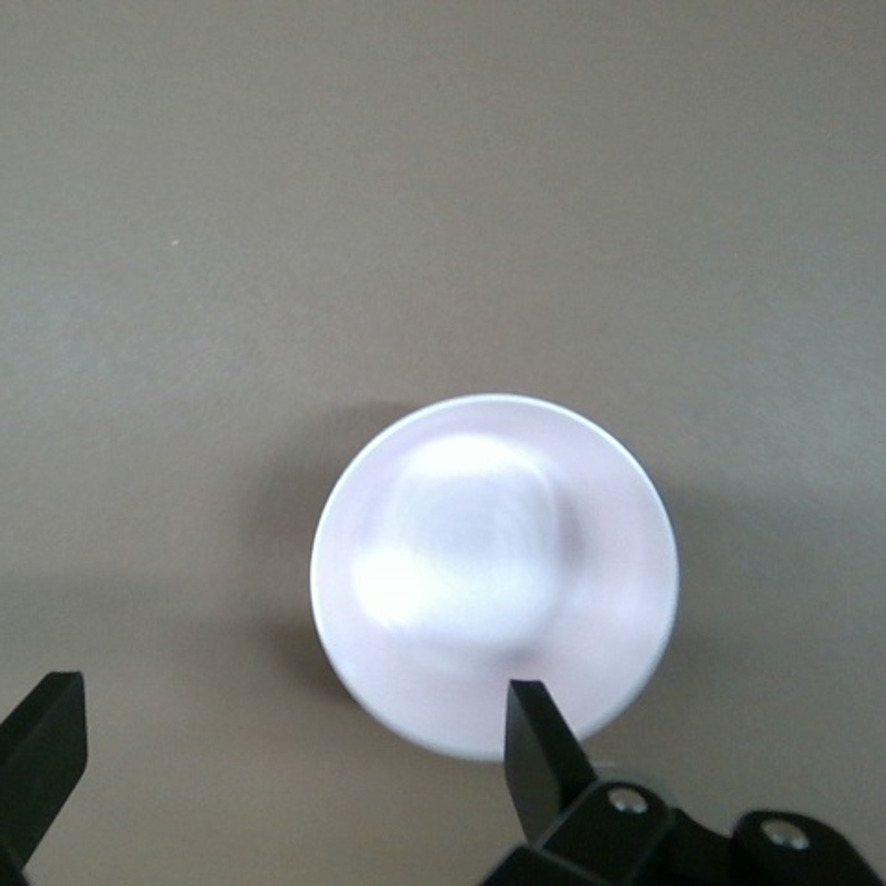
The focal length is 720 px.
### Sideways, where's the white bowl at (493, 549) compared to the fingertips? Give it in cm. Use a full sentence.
Lining my fingers up with the white bowl at (493, 549) takes a sideways move of 6.7 cm right.

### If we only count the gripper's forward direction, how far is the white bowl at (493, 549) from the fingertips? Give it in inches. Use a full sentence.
Projected onto the approach axis, the distance from the fingertips to the white bowl at (493, 549) comes to 4.2 in.

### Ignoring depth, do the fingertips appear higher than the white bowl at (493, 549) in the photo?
No.

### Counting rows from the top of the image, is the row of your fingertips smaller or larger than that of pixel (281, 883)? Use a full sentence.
The row number is smaller for the fingertips.

